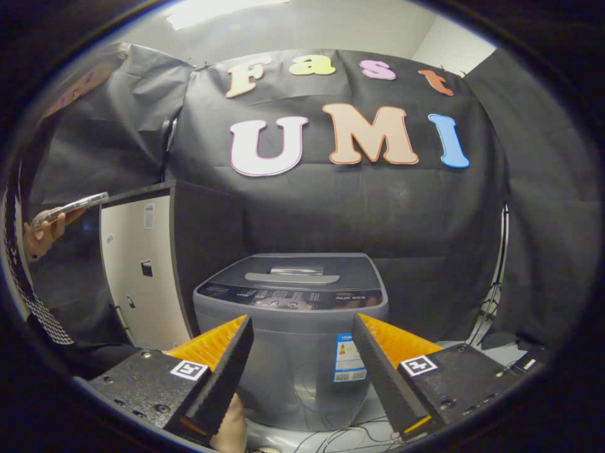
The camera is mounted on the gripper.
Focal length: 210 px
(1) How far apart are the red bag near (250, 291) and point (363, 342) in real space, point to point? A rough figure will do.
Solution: The camera can't see the red bag from here.
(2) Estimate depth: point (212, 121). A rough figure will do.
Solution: Point (212, 121) sits about 440 millimeters away.
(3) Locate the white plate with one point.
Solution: I can't see the white plate here.
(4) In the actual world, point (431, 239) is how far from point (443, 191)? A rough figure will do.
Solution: roughly 127 millimeters
